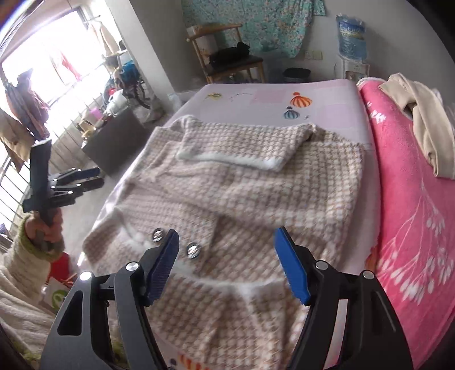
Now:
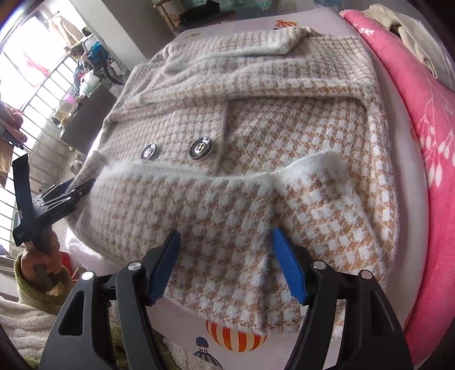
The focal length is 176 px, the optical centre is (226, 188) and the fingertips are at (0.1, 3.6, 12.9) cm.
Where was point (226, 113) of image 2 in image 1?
[216, 224]
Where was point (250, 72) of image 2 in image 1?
[240, 196]
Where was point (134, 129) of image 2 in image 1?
[148, 202]
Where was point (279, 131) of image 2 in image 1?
[250, 249]
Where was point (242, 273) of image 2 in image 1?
[202, 333]
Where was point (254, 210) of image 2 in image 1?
[214, 305]
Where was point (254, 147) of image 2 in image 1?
[229, 258]
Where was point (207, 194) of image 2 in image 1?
[189, 289]
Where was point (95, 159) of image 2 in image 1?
[114, 216]
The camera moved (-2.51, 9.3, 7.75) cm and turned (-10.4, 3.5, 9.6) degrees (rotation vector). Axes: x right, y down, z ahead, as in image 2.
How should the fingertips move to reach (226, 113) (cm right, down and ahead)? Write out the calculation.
Match in image 1: (216, 224)
Lens distortion: too large to triangulate
Estimated depth ≈ 18.5 cm
Right of the camera ≈ 0.1 cm
Down from the camera ≈ -8.4 cm
From the fingertips = (right, down, depth) - fingertips = (0.1, -8.4, 18.5) - (0.1, 3.6, 12.9) = (0.0, -12.0, 5.6) cm
Between the fingers? no
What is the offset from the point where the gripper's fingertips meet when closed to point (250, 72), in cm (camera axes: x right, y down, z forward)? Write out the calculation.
Match in image 1: (240, 196)
Lens distortion: too large to triangulate
Estimated depth ≈ 16.0 cm
Right of the camera ≈ 2.6 cm
Down from the camera ≈ -12.6 cm
From the fingertips = (right, down, depth) - fingertips = (2.6, -12.6, 16.0) - (0.1, 3.6, 12.9) = (2.5, -16.2, 3.1) cm
Between the fingers? no
